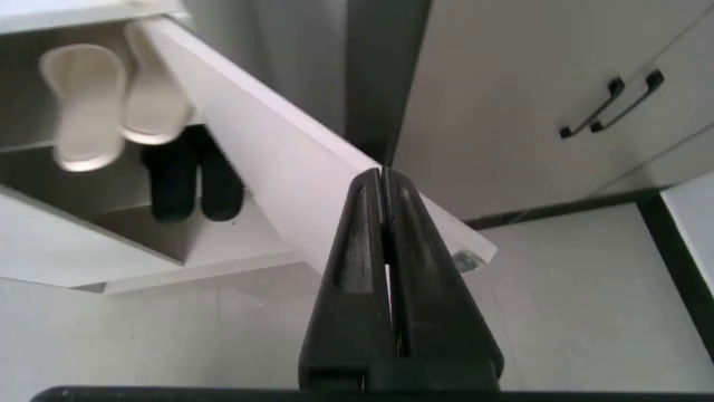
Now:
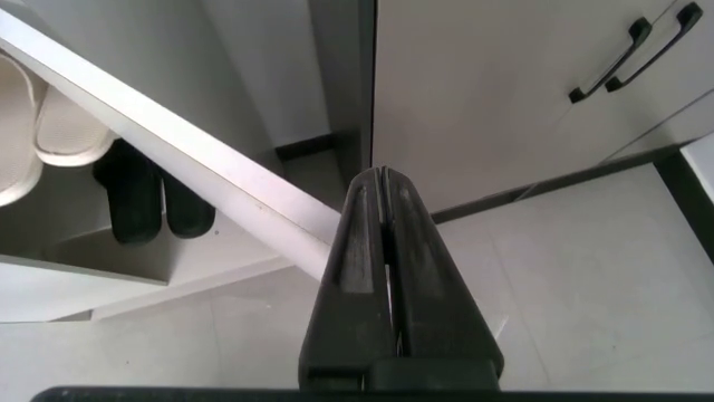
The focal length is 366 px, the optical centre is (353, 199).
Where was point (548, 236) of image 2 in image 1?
[535, 260]
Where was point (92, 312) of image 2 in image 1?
[105, 285]
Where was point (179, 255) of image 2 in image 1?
[196, 240]
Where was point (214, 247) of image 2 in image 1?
[230, 236]
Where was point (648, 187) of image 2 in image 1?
[630, 225]
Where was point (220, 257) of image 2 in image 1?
[234, 246]
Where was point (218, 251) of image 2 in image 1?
[232, 241]
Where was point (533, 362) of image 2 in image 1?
[512, 376]
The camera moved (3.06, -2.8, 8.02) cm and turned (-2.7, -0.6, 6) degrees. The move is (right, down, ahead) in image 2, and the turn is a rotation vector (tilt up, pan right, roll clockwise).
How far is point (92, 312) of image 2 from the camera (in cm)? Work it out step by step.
Match in image 1: (105, 285)
Lens distortion: small
Without the rotation = (105, 285) rotated by (2.7, 0.6, -6) degrees = (123, 291)
Shift in x = 123 - 92 = 31 px
Pixels from centre = 123 - 353 = -230 px
Depth = (focal length * move right - pixels from centre * move ahead) / shift = (366 * 3.06 - (-230) * 8.02) / 31 = (1119.96 - (-1844.6)) / 31 = 2964.56 / 31 = 95.6 cm
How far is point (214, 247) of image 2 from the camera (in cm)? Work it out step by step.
Match in image 1: (230, 236)
Lens distortion: small
Without the rotation = (230, 236) rotated by (2.7, 0.6, -6) degrees = (238, 231)
Shift in x = 238 - 214 = 24 px
Pixels from centre = 238 - 353 = -115 px
Depth = (focal length * move right - pixels from centre * move ahead) / shift = (366 * 3.06 - (-115) * 8.02) / 24 = (1119.96 - (-922.3)) / 24 = 2042.26 / 24 = 85.1 cm
